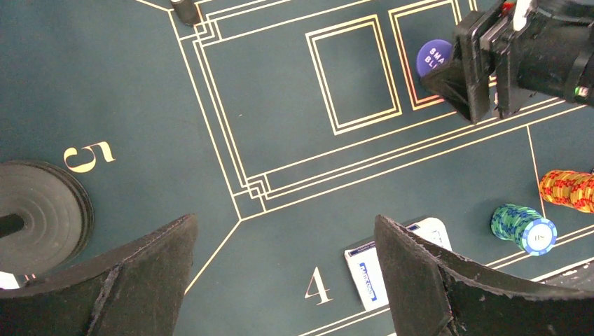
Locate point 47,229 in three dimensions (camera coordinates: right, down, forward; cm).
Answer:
(-23.7, 5.5, 27.7)

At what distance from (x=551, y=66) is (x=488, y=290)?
0.694 ft

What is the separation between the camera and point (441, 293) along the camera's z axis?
7.9 centimetres

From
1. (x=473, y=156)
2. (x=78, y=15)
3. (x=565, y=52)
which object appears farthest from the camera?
(x=473, y=156)

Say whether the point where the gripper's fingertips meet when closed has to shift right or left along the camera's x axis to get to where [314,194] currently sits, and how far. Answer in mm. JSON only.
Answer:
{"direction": "right", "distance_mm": 22}

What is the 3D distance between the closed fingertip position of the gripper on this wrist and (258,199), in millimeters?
175

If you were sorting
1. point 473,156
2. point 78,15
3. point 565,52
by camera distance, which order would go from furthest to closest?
point 473,156
point 78,15
point 565,52

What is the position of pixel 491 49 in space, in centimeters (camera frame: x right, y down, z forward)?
(12.9, -8.2, 20.2)

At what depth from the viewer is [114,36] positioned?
0.932 feet

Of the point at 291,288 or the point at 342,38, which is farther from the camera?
the point at 291,288

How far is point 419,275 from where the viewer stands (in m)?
0.093

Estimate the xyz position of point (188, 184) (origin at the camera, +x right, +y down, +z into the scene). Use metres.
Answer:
(-0.116, 0.014, 0.308)

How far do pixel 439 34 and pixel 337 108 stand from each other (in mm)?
138

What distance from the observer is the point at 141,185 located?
0.992 feet

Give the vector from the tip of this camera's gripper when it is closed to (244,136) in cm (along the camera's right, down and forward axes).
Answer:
(-5.0, -6.0, 16.1)

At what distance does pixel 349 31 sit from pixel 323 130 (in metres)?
0.105

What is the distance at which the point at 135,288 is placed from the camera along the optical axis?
8.9 centimetres

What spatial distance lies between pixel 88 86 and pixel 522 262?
0.523m

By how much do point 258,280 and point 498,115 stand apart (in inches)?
11.09

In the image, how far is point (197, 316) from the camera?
324mm

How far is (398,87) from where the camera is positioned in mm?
324

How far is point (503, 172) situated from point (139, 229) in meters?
0.411

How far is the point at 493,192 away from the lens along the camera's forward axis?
35.2 cm

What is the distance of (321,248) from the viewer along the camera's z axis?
0.333m

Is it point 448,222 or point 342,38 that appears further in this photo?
point 448,222

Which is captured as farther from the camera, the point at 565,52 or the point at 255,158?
the point at 255,158

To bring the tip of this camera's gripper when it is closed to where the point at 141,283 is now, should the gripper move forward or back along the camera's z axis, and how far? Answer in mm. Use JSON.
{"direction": "back", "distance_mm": 56}
